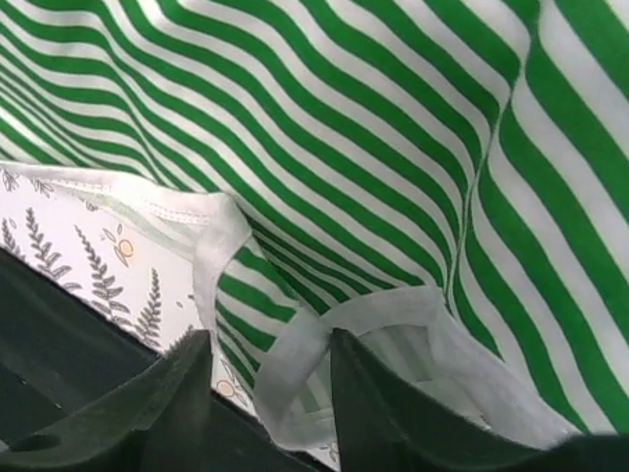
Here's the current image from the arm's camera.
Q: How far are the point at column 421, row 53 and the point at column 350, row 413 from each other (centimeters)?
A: 7.2 centimeters.
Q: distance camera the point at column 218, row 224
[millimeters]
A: 159 millimeters.
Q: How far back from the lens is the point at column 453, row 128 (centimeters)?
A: 11.9 centimeters.
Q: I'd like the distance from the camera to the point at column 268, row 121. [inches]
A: 5.7 inches.
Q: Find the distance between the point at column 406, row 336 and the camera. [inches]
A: 6.8 inches.
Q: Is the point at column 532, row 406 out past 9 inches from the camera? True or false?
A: False.
